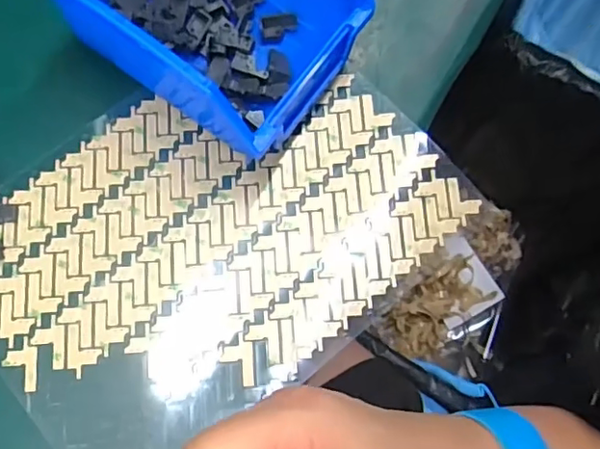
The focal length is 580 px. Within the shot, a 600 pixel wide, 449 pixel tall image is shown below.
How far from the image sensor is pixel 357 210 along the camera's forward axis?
0.313 metres

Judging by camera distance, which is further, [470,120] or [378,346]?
[470,120]

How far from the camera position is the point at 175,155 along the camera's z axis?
31.8cm

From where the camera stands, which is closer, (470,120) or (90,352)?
(90,352)

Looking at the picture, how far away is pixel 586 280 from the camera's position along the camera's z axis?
0.573 meters

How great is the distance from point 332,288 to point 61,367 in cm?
14.4

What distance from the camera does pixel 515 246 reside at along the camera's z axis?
72.1 centimetres

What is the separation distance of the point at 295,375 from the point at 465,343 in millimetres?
443

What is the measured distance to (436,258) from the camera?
0.694 meters

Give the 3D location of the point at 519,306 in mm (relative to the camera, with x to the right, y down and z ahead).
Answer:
(246, 93, 658)

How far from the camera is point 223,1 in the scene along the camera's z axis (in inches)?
12.99

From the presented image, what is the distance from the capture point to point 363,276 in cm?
30.2

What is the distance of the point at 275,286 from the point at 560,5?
0.404m

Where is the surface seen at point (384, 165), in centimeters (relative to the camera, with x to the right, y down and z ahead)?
(4.6, -3.2, 32.1)

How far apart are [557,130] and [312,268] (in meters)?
0.386

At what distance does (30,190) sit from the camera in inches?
11.99

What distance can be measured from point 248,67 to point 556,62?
33.7 cm

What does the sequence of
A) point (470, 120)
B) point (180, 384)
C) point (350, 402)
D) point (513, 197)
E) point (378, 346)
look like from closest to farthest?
point (350, 402), point (180, 384), point (378, 346), point (470, 120), point (513, 197)

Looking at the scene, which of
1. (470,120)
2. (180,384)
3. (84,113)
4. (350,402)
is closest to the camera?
(350,402)

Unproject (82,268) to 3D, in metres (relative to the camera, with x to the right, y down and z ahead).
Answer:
(-0.114, 0.023, 0.296)

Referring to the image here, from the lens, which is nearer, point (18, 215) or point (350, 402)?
point (350, 402)

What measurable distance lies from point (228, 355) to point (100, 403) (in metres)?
0.068

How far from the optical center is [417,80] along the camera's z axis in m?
0.337
